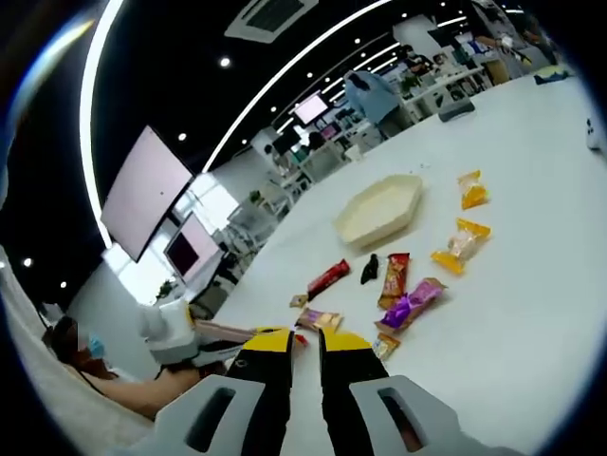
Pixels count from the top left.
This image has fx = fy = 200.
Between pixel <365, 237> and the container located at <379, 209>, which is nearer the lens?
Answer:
Pixel <365, 237> is nearer the lens.
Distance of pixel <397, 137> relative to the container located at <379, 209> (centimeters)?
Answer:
Close to 64.8 centimeters.
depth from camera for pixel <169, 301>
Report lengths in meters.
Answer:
About 1.859 meters from the camera.
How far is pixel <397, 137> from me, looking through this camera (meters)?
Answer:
Around 0.819 meters.
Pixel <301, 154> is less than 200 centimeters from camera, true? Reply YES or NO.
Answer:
NO.
